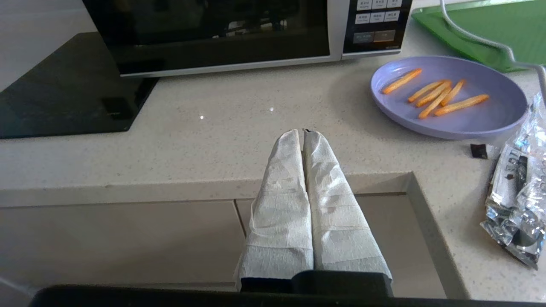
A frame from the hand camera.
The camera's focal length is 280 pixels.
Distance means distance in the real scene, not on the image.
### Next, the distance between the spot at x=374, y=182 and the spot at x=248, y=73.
10.8 in

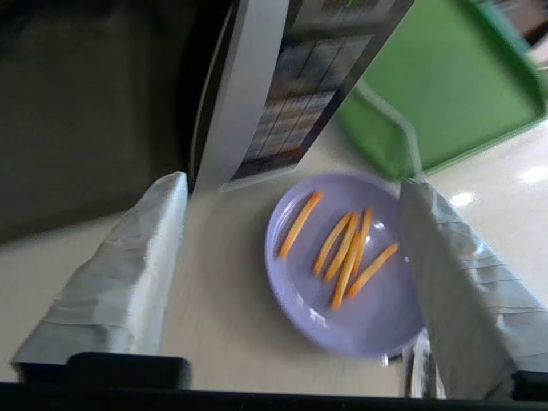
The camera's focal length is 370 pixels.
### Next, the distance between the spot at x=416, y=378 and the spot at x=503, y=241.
8.6 in

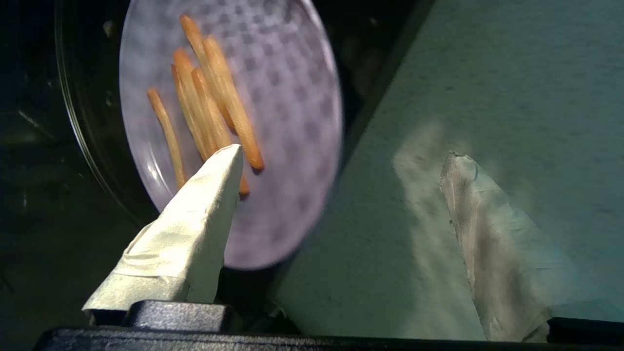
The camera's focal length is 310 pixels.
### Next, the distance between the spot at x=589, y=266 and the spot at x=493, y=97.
4.5 in

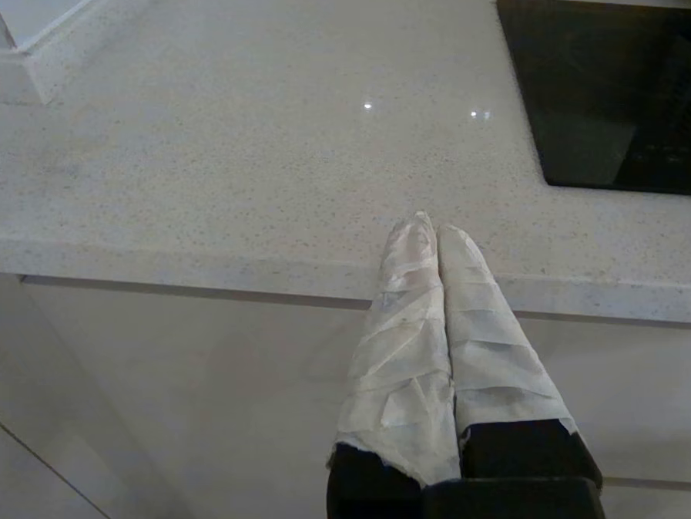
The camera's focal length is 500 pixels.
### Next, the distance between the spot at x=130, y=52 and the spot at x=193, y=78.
3.9 in

